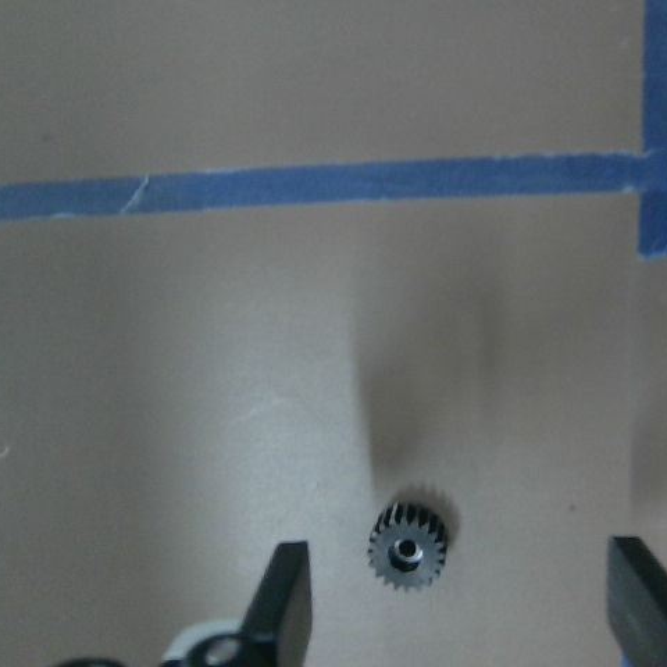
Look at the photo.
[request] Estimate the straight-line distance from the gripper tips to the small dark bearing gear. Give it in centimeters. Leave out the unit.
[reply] 2.4
